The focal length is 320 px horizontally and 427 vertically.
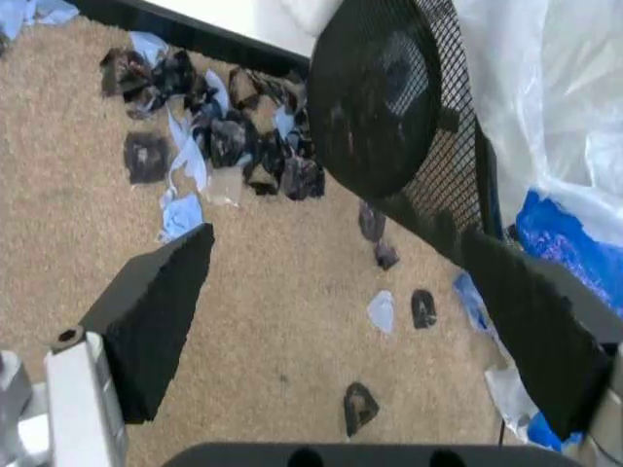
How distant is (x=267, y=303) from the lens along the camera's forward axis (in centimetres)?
49.5

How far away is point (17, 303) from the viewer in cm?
36.5

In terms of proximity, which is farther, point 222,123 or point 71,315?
point 222,123

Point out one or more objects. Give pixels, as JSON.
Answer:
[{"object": "bin", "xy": [389, 107]}]

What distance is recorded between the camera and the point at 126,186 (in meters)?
0.437

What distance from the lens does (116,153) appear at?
438 millimetres

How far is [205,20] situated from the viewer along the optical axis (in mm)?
476

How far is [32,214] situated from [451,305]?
2.311ft

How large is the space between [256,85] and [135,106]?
193 millimetres

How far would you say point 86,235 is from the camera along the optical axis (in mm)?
406

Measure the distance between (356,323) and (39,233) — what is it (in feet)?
1.529

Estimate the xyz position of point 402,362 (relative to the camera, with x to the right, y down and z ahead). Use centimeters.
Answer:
(17.0, 17.4, 58.1)

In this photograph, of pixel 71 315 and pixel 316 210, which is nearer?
pixel 71 315

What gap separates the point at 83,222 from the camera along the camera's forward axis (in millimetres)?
407

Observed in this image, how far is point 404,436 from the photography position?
0.549 metres

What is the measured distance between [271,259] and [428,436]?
1.233 ft

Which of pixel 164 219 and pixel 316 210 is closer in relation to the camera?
pixel 164 219

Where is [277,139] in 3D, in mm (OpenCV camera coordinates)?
(-55, -125, 543)
